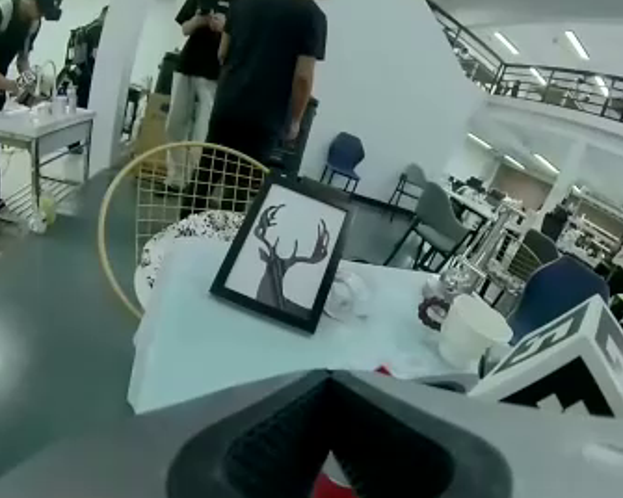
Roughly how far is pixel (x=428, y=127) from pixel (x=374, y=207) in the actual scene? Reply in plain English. My estimate is 4.1 feet.
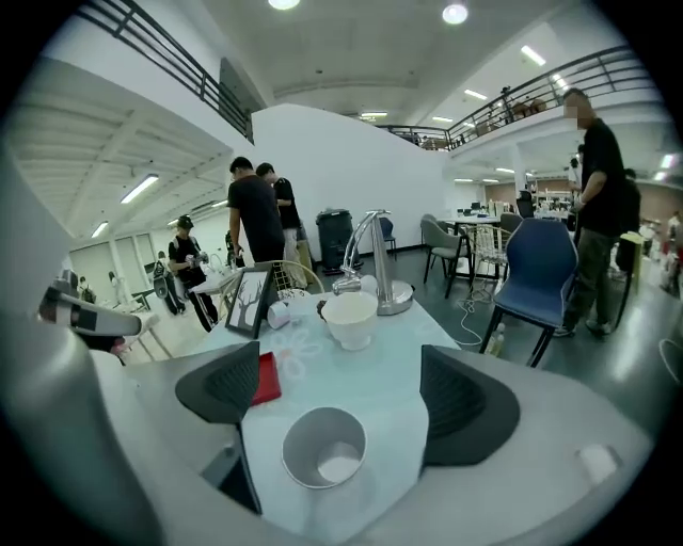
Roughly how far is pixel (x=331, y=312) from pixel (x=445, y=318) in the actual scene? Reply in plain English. My estimate is 4.4 feet.
